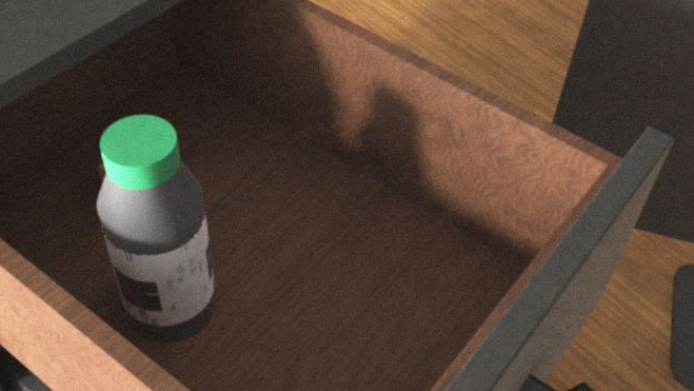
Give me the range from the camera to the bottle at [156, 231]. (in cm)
The camera is 34.1 centimetres from the bottle at [156, 231].
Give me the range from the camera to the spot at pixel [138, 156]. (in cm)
The camera is 32.4 centimetres from the spot at pixel [138, 156].
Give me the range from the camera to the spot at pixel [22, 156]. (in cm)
The camera is 47.4 centimetres from the spot at pixel [22, 156].
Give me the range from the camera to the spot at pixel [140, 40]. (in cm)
The camera is 50.3 centimetres from the spot at pixel [140, 40].
